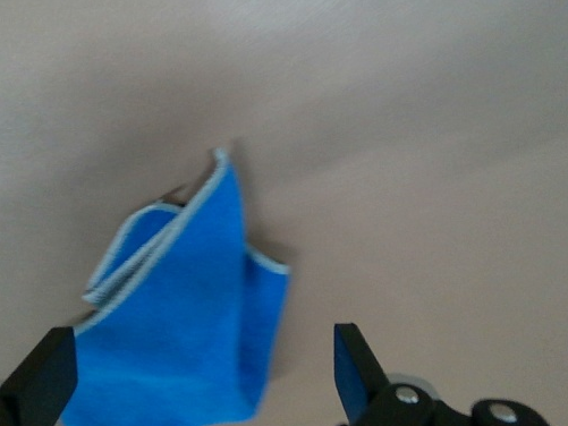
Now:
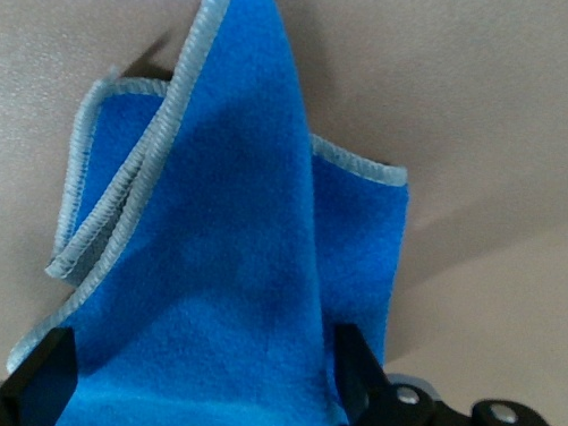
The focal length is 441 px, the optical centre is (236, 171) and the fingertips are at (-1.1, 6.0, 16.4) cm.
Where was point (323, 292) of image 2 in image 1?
[240, 326]
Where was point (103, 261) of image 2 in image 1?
[120, 296]
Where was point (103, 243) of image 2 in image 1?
[123, 285]
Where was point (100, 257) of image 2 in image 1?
[119, 293]
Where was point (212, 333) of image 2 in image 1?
[180, 338]
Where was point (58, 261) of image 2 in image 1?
[92, 292]
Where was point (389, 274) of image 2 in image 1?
[274, 321]
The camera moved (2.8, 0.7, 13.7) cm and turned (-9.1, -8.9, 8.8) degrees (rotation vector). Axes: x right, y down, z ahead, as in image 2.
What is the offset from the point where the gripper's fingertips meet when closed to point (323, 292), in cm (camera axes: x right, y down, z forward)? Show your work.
Same point in image 1: (240, 326)
Lens distortion: small
With the camera's turn undone = (240, 326) rotated by (9.1, 8.9, -8.8) degrees = (325, 245)
Parallax in y = 245 - 292 = -47 px
Pixels from centre = 245 - 171 = 74 px
Depth = (focal length · move down - pixels from centre · move ahead) / parallax = (441 · 0.7 - 74 · 13.7) / (-47) = (308.7 - 1013.8) / (-47) = -705.1 / (-47) = 15.0 cm
Right of the camera = (x - centre x) · depth / focal length = (323 - 236) · 15.0 / 441 = 3.0 cm
Down from the camera = (y - centre y) · depth / focal length = (292 - 171) · 15.0 / 441 = 4.1 cm
From the fingertips = (right, down, depth) - fingertips = (3.0, 4.1, 15.0) - (-1.1, 6.0, 16.4) = (4.1, -1.9, -1.4) cm
If I closed now, would that point be between the fingertips? no
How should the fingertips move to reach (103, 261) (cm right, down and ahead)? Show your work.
Same point in image 1: (120, 296)
Lens distortion: small
With the camera's turn undone = (120, 296) rotated by (9.1, 8.9, -8.8) degrees = (207, 231)
Parallax in x = 207 - 103 = 104 px
Pixels from centre = 207 - 236 = -29 px
Depth = (focal length · move right - pixels from centre · move ahead) / parallax = (441 · 2.8 - (-29) · 13.7) / 104 = (1234.8 - (-397.3)) / 104 = 1632.1 / 104 = 15.7 cm
Right of the camera = (x - centre x) · depth / focal length = (103 - 236) · 15.7 / 441 = -4.7 cm
Down from the camera = (y - centre y) · depth / focal length = (261 - 171) · 15.7 / 441 = 3.2 cm
From the fingertips = (right, down, depth) - fingertips = (-4.7, 3.2, 15.7) - (-1.1, 6.0, 16.4) = (-3.6, -2.8, -0.7) cm
If I closed now, would that point be between the fingertips? no
